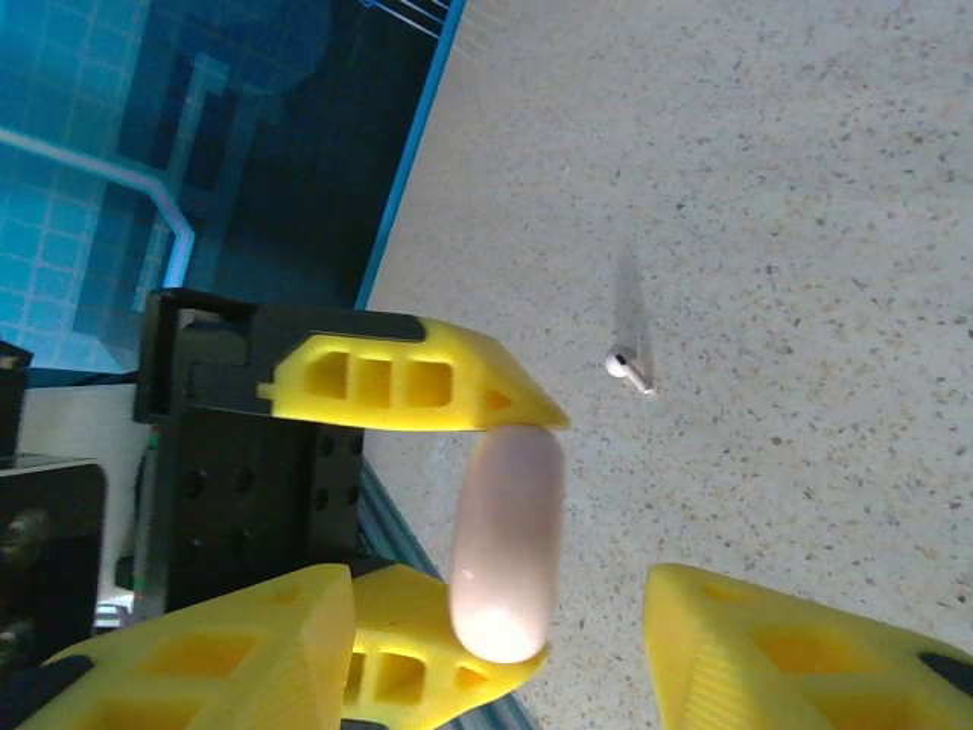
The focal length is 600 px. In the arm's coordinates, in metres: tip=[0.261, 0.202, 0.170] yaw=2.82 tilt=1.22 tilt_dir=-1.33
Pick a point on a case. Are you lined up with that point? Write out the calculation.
Case: pixel (510, 533)
Going straight down, the gripper lands at: (954, 622)
Gap right in the picture: about -0.011 m
Gap up in the picture: about 0.012 m
Picture right, in the arm's axes = (cos(yaw), sin(yaw)) = (cos(2.82), sin(2.82)) = (-0.949, 0.316)
Picture up, in the arm's axes = (-sin(yaw), cos(yaw)) = (-0.316, -0.949)
Move = gap right * picture right + gap up * picture up = -0.011 * (-0.949, 0.316) + 0.012 * (-0.316, -0.949) = (0.007, -0.015) m
New position = tip + move = (0.261, 0.202) + (0.007, -0.015) = (0.268, 0.187) m
Length of the move = sqrt(0.007^2 + (-0.015)^2) = 0.017 m
Lined up (within 0.02 m)? 0.017 < 0.02, so yes
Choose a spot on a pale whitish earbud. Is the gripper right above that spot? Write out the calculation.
Pale whitish earbud: pixel (628, 367)
Going straight down, the gripper lands at: (954, 622)
Gap right in the picture: about -0.103 m
Gap up in the picture: about 0.125 m
Picture right, in the arm's axes = (cos(yaw), sin(yaw)) = (cos(2.82), sin(2.82)) = (-0.949, 0.316)
Picture up, in the arm's axes = (-sin(yaw), cos(yaw)) = (-0.316, -0.949)
Move = gap right * picture right + gap up * picture up = -0.103 * (-0.949, 0.316) + 0.125 * (-0.316, -0.949) = (0.058, -0.151) m
New position = tip + move = (0.261, 0.202) + (0.058, -0.151) = (0.319, 0.051) m
Length of the move = sqrt(0.058^2 + (-0.151)^2) = 0.162 m
Lined up (within 0.02 m)? 0.162 >= 0.02, so no
